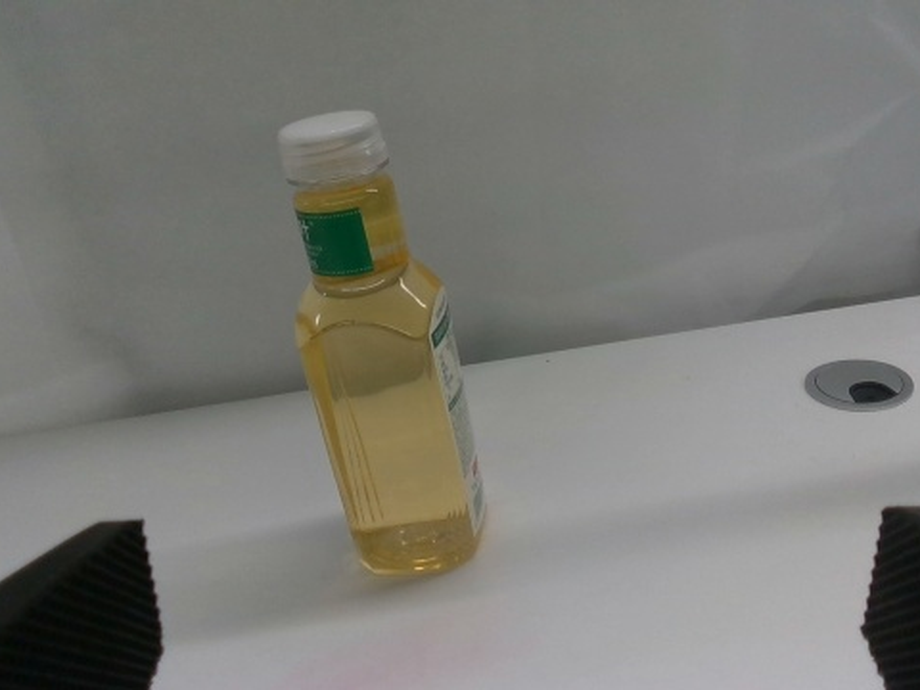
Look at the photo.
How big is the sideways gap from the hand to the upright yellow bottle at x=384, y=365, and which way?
4.5 cm to the left

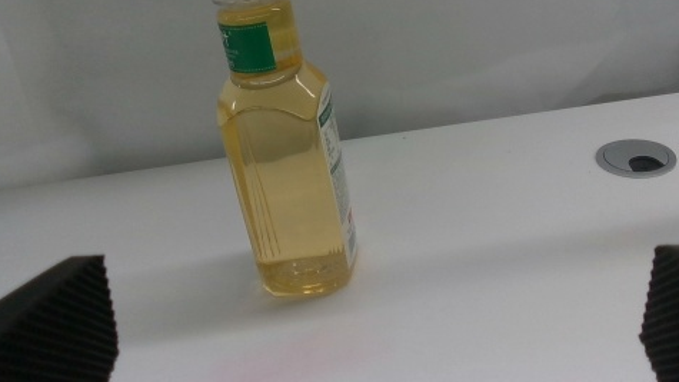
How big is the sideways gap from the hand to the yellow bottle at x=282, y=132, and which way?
4.6 cm to the left

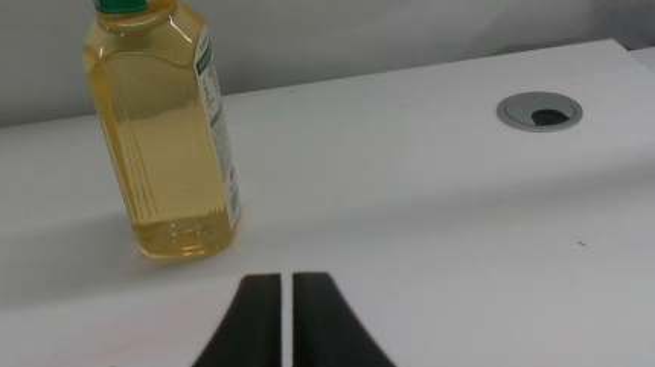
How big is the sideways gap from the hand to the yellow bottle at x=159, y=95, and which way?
5.7 cm to the left

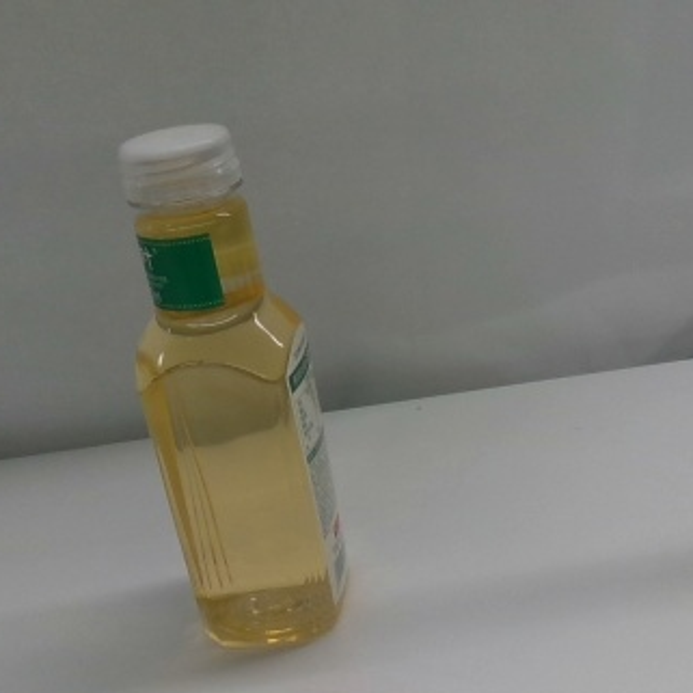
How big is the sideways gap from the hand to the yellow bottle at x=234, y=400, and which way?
4.6 cm to the left

